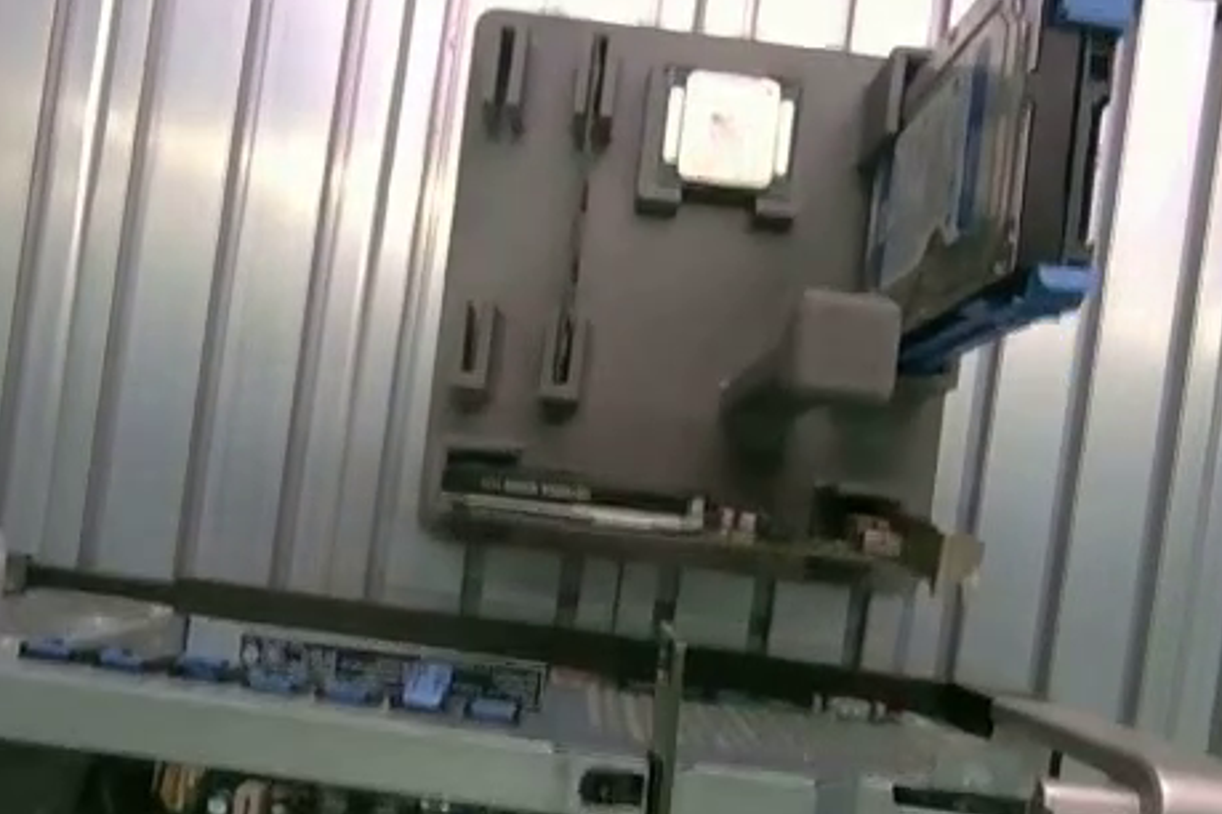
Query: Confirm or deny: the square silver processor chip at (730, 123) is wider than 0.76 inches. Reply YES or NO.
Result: YES
